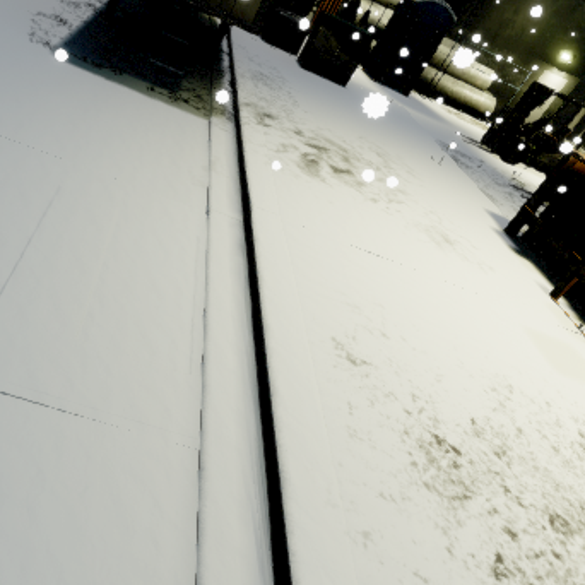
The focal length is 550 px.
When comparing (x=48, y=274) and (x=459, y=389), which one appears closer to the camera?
(x=48, y=274)

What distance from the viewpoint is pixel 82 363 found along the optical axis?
3410mm

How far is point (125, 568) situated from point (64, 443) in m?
0.72

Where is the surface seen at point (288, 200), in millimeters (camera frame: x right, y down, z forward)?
(-75, -1088, 6406)

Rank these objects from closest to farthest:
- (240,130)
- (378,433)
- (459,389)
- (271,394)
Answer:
(271,394) < (378,433) < (459,389) < (240,130)

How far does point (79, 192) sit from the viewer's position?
16.1ft

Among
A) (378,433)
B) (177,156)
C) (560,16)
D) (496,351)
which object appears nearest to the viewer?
(378,433)

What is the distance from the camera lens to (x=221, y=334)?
4.20 meters

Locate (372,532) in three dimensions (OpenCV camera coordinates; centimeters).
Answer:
(41, 130, 324)

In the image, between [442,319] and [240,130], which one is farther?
[240,130]

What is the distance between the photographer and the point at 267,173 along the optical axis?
22.0 ft

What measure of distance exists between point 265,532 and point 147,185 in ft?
12.4

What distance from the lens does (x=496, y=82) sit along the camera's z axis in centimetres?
2318

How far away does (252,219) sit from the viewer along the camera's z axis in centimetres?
555

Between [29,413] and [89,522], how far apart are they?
2.31ft

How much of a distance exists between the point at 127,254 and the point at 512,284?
533cm

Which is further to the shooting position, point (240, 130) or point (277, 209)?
point (240, 130)

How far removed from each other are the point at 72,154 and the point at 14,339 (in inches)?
109

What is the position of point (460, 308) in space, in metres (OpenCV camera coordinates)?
(1.77, 0.14, 6.31)

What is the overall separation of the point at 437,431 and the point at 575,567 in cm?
107

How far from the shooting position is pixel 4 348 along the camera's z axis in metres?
3.18

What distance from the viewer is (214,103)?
870 cm

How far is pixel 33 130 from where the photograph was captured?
17.5 feet
